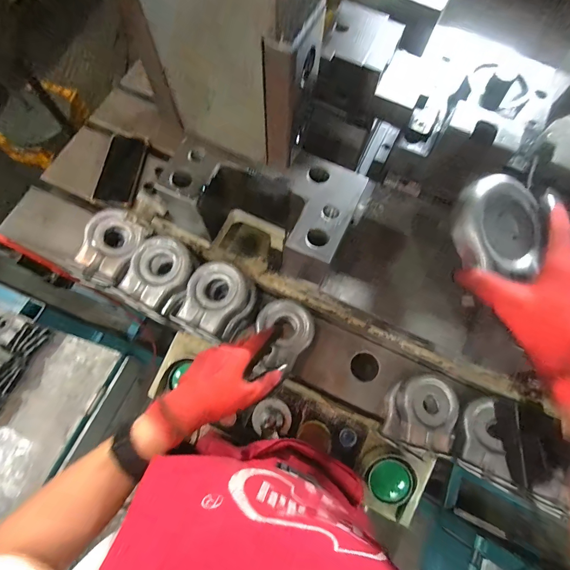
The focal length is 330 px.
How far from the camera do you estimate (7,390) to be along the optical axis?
0.88 metres

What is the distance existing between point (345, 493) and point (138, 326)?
0.79 metres

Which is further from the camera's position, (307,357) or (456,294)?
(307,357)

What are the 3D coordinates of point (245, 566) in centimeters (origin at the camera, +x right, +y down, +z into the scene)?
(-2.4, 17.3, 19.6)

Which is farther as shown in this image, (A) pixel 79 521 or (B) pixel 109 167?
(B) pixel 109 167

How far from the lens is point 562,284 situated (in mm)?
250

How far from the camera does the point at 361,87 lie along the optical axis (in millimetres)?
457

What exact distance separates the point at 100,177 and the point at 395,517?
2.704ft

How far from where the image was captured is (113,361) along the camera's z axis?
0.96 meters

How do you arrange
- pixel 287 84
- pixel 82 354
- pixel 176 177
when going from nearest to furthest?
1. pixel 287 84
2. pixel 176 177
3. pixel 82 354

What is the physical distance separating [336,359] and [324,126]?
37.0 cm

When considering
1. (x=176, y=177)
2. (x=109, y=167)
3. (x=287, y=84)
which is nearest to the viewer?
(x=287, y=84)

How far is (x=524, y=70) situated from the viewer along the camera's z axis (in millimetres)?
573

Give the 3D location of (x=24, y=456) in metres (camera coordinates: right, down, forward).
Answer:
(-0.678, 0.449, 0.848)

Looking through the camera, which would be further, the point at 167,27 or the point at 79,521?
the point at 79,521

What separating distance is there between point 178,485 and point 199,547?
2.07 inches

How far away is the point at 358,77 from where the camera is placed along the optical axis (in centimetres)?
45.0

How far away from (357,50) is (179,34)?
0.32 m

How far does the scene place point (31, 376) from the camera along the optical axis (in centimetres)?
90.3

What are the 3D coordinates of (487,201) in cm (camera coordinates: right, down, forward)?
(19.1, -7.8, 31.0)

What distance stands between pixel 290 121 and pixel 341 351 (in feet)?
1.40

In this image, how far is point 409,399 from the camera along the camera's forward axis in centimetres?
51.0

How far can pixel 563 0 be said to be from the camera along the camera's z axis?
177.1cm
